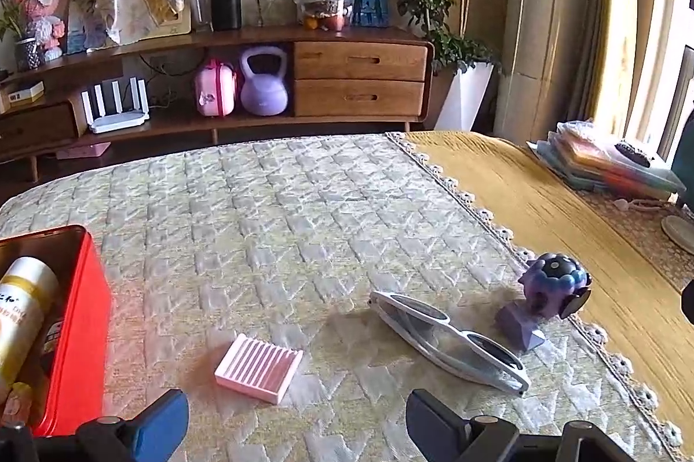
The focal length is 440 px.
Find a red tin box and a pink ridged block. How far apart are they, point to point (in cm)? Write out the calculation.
Red tin box: at (83, 307), depth ≈ 24.1 cm
Pink ridged block: at (259, 367), depth ≈ 25.9 cm
Gap across the image ≈ 11.3 cm
Depth gap = 25.9 - 24.1 = 1.8 cm
Distance = sqrt(gap across the image^2 + depth gap^2) = sqrt(11.3^2 + 1.8^2) = 11.4 cm
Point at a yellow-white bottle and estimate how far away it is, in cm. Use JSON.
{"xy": [4, 333], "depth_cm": 22.4}
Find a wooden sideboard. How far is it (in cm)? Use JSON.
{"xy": [360, 60], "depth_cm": 137.7}
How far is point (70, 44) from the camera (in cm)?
139.3
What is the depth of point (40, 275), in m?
0.27
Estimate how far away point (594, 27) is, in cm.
108.4
